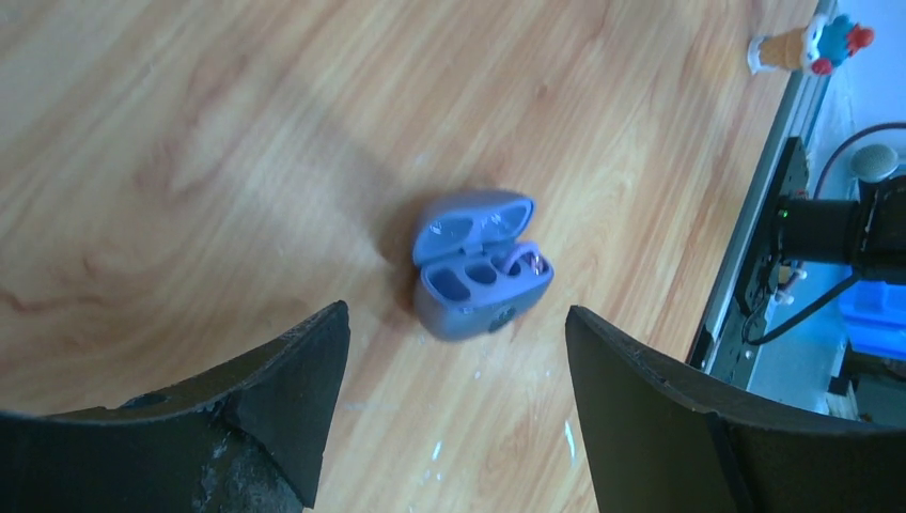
**How far is the grey-blue oval charging case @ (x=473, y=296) from the end of the gripper fingers? Reply in plain English.**
The separation between the fingertips and the grey-blue oval charging case measures 2.2 centimeters.

